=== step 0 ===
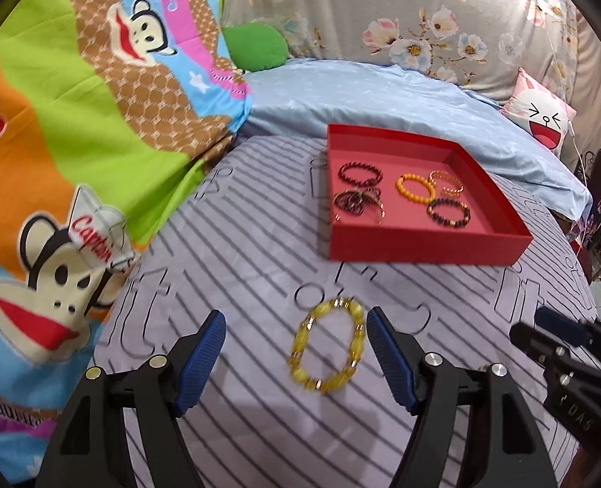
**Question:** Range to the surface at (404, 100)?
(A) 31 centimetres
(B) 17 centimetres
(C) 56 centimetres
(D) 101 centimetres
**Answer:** (C) 56 centimetres

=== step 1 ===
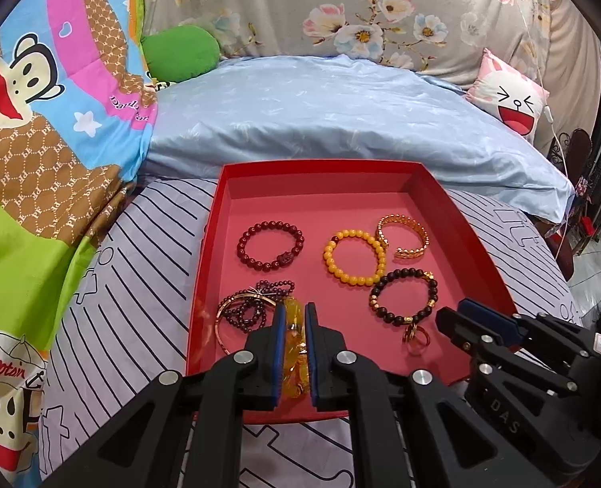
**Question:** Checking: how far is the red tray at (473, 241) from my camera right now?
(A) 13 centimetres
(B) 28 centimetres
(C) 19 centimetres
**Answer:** (C) 19 centimetres

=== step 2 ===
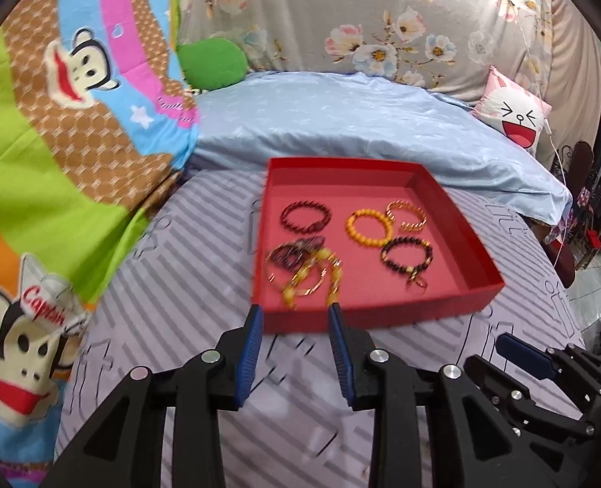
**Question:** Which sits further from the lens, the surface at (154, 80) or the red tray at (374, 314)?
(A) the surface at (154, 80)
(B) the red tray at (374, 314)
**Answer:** (A) the surface at (154, 80)

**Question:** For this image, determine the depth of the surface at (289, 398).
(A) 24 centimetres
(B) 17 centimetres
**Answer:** (B) 17 centimetres

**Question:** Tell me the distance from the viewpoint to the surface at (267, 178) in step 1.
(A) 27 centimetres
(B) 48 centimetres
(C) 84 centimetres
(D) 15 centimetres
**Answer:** (A) 27 centimetres

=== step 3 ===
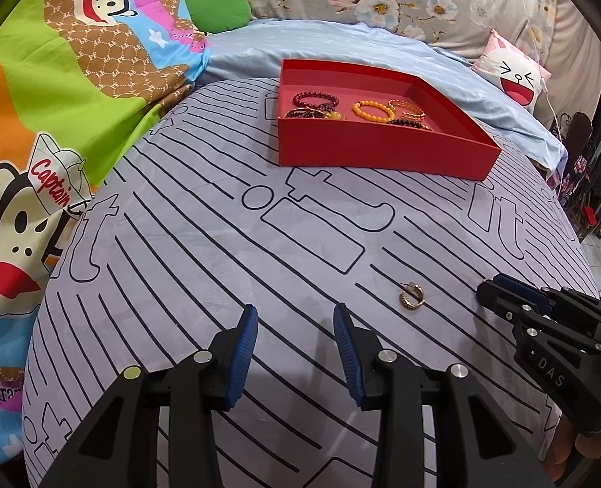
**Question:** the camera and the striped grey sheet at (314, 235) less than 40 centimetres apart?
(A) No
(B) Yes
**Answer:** (B) Yes

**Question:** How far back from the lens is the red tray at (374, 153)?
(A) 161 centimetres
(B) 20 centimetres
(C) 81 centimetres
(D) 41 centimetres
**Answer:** (B) 20 centimetres

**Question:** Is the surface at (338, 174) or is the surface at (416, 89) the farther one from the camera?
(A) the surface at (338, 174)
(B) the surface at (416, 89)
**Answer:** (B) the surface at (416, 89)

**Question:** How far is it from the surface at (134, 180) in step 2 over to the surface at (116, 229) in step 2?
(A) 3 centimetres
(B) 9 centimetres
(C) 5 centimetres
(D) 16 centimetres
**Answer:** (B) 9 centimetres

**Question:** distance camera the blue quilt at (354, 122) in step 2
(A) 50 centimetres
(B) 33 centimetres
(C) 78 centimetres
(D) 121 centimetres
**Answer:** (A) 50 centimetres

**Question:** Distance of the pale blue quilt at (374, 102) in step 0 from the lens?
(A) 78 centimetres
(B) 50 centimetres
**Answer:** (B) 50 centimetres

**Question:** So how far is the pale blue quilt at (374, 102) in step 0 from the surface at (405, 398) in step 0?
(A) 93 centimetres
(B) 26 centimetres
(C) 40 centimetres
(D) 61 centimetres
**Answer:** (D) 61 centimetres

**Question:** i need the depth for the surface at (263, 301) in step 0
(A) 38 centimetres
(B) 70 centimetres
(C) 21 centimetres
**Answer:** (C) 21 centimetres

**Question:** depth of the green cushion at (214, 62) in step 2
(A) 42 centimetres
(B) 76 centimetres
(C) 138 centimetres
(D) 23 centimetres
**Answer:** (B) 76 centimetres

